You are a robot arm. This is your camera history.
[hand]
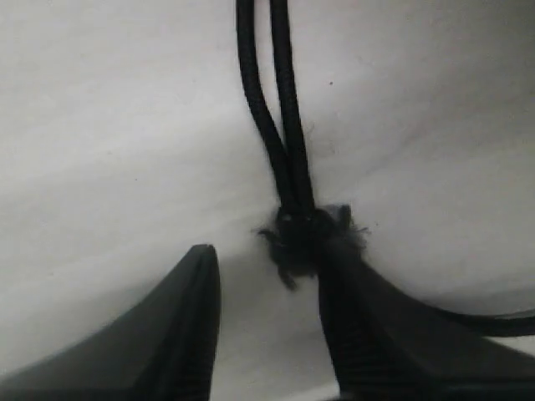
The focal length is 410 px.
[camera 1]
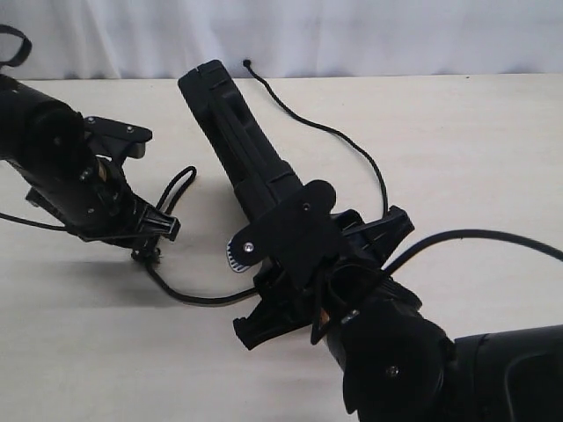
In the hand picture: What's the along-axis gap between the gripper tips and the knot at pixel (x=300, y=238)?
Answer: 1.8 inches
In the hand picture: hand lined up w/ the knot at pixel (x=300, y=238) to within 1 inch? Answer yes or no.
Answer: yes
